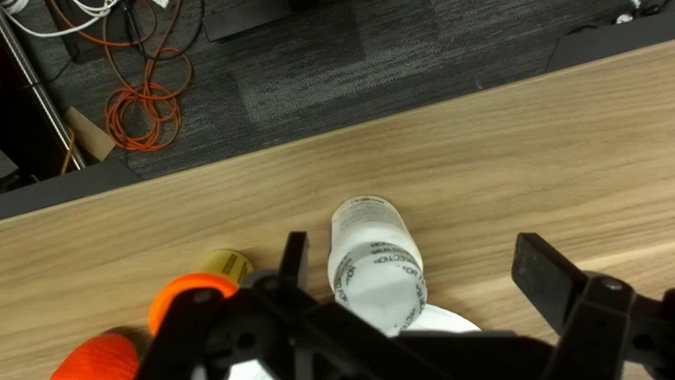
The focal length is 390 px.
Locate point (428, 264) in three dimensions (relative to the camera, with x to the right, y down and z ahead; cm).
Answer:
(5.8, 4.7, 25.3)

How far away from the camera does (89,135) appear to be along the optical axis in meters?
1.304

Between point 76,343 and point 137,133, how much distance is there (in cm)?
120.2

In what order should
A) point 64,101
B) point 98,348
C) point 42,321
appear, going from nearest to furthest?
1. point 98,348
2. point 42,321
3. point 64,101

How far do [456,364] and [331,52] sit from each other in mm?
1258

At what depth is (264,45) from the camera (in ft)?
4.063

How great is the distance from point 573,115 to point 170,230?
0.840ft

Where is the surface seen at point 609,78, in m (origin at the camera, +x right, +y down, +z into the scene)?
(0.156, -0.065, 0.224)

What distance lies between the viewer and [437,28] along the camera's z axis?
1.222 metres

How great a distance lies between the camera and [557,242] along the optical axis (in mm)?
250

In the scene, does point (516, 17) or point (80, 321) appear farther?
point (516, 17)

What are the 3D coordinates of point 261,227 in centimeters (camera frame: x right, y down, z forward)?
(-4.9, 2.2, 24.5)

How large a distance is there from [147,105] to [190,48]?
0.787ft

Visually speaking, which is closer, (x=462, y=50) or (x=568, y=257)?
(x=568, y=257)

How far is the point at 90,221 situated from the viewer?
243mm

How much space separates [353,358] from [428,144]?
173 mm

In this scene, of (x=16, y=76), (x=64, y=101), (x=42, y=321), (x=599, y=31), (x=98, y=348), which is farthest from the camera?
(x=64, y=101)

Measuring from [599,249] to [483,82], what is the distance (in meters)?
1.130

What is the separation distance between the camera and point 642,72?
22.3cm

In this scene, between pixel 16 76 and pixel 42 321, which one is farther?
pixel 16 76

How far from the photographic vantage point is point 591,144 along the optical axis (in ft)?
0.767

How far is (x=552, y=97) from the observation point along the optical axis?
22.6cm

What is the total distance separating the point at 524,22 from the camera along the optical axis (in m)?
1.215
